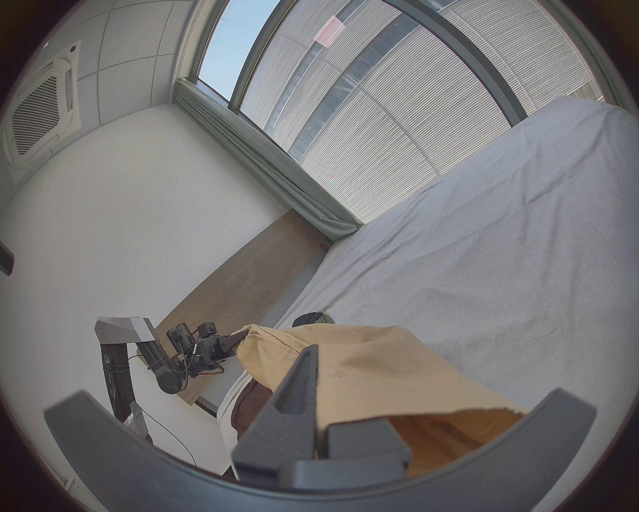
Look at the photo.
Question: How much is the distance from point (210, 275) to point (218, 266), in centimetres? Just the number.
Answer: 8.9

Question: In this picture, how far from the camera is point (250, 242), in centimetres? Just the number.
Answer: 112.7

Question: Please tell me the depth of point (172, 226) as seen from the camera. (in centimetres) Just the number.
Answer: 89.6

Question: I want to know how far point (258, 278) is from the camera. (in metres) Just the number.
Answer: 1.057

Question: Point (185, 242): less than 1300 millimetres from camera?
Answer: yes

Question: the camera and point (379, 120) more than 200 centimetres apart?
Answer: no

